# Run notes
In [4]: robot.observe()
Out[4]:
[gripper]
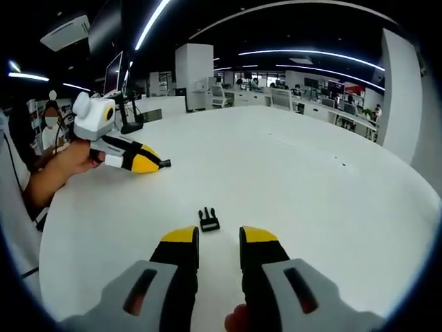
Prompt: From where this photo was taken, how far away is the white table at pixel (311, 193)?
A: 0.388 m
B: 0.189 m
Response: B

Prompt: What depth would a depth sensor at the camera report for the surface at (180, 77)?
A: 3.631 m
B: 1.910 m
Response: A

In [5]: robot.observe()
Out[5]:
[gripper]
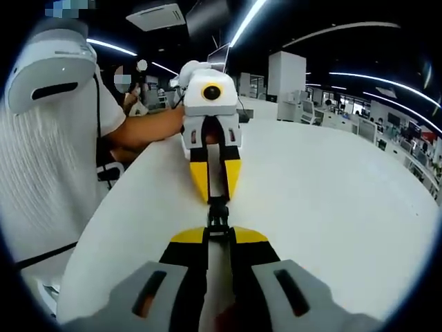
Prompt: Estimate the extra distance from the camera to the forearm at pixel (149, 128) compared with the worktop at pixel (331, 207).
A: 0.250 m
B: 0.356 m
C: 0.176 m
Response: C

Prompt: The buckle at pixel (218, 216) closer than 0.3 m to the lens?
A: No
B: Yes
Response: B

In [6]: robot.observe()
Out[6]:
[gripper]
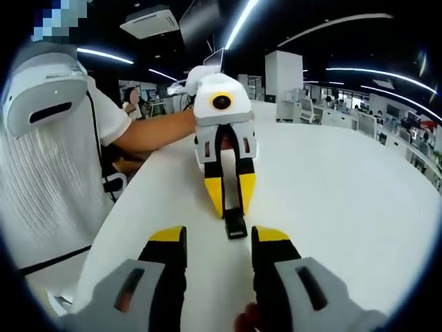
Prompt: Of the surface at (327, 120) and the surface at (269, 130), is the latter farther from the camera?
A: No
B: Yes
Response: A

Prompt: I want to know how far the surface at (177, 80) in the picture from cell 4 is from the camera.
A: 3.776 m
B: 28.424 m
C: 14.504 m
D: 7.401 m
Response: A

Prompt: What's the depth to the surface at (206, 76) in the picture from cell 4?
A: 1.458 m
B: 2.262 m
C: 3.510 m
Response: C

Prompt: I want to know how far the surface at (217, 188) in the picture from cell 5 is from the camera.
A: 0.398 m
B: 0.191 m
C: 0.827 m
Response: B

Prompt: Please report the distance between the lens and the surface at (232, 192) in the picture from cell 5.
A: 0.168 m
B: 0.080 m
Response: A

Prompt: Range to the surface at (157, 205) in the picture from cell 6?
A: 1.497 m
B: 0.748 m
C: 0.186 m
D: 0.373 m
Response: C

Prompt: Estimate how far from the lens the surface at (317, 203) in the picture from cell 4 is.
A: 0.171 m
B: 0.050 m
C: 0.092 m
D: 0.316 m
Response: A

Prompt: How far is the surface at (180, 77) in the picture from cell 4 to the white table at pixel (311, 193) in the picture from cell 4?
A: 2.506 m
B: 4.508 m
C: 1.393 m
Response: B

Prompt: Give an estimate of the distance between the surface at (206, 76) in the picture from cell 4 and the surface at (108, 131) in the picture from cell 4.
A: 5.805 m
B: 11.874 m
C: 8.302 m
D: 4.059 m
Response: D

